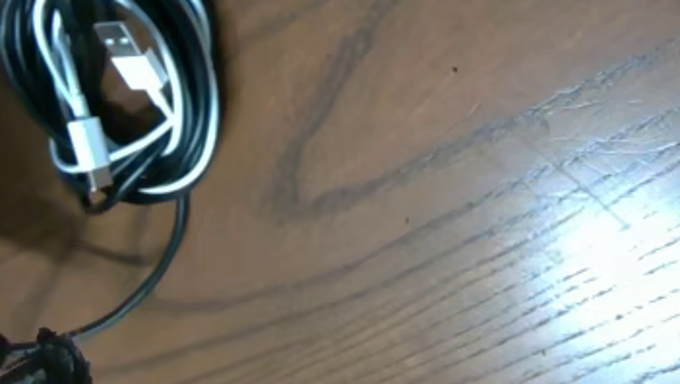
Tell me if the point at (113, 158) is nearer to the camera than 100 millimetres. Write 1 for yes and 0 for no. 0
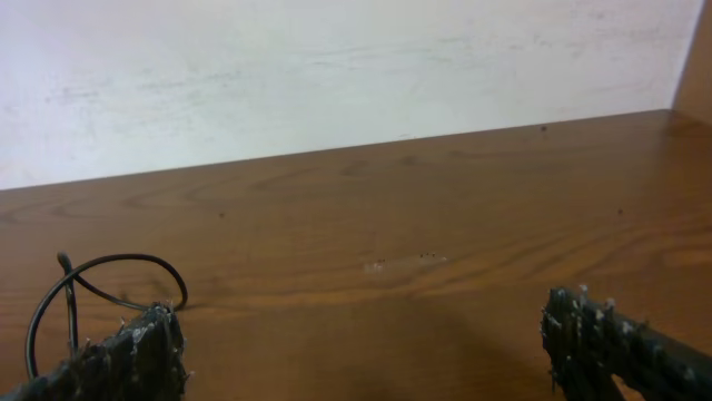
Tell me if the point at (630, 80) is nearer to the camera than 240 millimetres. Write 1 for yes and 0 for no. 0
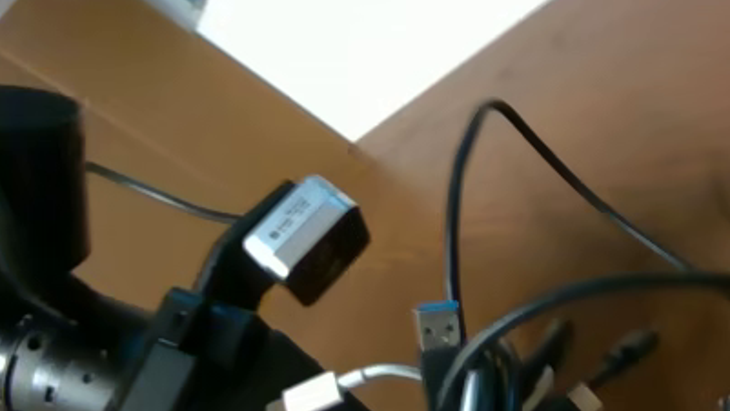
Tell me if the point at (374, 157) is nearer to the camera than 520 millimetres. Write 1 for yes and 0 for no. 0
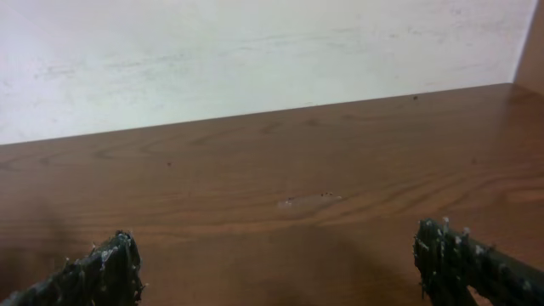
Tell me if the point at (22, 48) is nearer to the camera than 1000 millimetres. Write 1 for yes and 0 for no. 1
